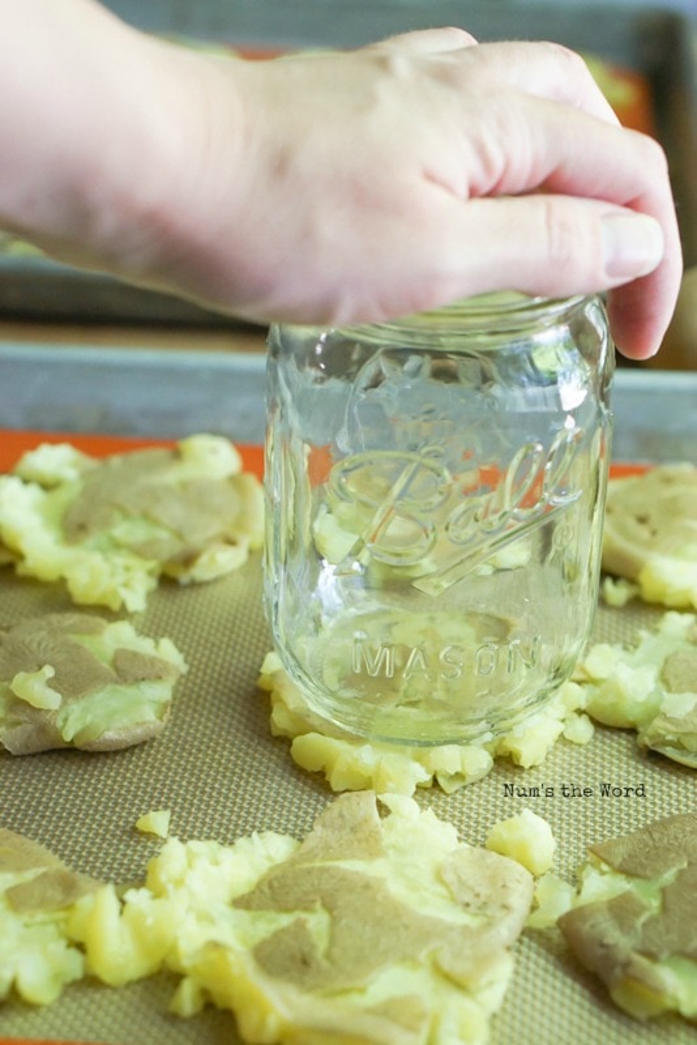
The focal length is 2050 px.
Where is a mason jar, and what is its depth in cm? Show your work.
Position in the image: (437, 514)
Opposite edges: (390, 741), (480, 298)
Size in the image = sqrt((480 - 390)**2 + (741 - 298)**2) = 452 px
True size ~ 11.5 cm
Depth = focal length * true size / size in the image = 2050 * 11.5 / 452 = 52.2 cm
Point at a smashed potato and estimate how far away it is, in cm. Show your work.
Position in the image: (413, 760)
Opposite edges: (272, 732), (585, 742)
Size in the image = sqrt((585 - 272)**2 + (742 - 732)**2) = 313 px
True size ~ 7.9 cm
Depth = focal length * true size / size in the image = 2050 * 7.9 / 313 = 51.7 cm
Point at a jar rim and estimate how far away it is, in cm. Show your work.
Position in the image: (475, 315)
Opposite edges: (337, 331), (593, 297)
Size in the image = sqrt((593 - 337)**2 + (331 - 297)**2) = 258 px
True size ~ 5.8 cm
Depth = focal length * true size / size in the image = 2050 * 5.8 / 258 = 46.1 cm
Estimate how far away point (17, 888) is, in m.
0.47
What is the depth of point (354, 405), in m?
0.52
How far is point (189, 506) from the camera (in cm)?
60.8
